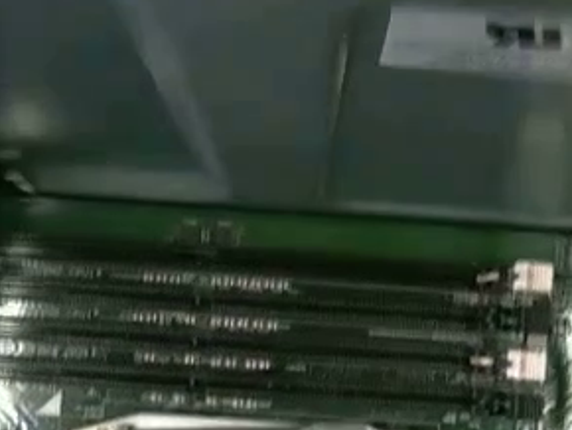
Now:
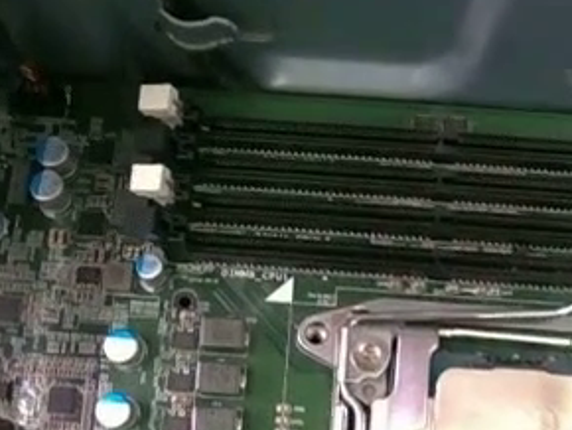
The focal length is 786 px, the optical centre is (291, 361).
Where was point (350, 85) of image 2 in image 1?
[116, 190]
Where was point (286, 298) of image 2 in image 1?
[55, 411]
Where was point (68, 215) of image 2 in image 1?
out of view
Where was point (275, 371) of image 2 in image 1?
out of view
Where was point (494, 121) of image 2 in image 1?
[259, 228]
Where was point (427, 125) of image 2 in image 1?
[192, 235]
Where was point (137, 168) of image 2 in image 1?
out of view
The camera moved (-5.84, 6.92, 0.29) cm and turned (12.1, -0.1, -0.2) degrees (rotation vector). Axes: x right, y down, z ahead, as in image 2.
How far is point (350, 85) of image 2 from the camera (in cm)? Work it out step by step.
Match in image 1: (116, 190)
Lens distortion: small
With the camera's turn undone = (116, 190) rotated by (-12.1, 0.1, 0.2) degrees = (122, 358)
Disparity in y = 358 - 85 = 273 px
Pixels from centre = 358 - 361 = -3 px
Depth = (focal length * move down - pixels from centre * move ahead) / disparity = (786 * 6.92 - (-3) * 0.29) / 273 = (5439.12 - (-0.87)) / 273 = 5439.99 / 273 = 19.9 cm
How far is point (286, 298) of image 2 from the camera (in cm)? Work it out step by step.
Match in image 1: (55, 411)
Lens distortion: small
With the camera's turn undone = (55, 411) rotated by (-12.1, 0.1, 0.2) degrees = (47, 582)
Disparity in y = 582 - 298 = 284 px
Pixels from centre = 582 - 361 = 221 px
Depth = (focal length * move down - pixels from centre * move ahead) / disparity = (786 * 6.92 - 221 * 0.29) / 284 = (5439.12 - 64.09) / 284 = 5375.03 / 284 = 18.9 cm
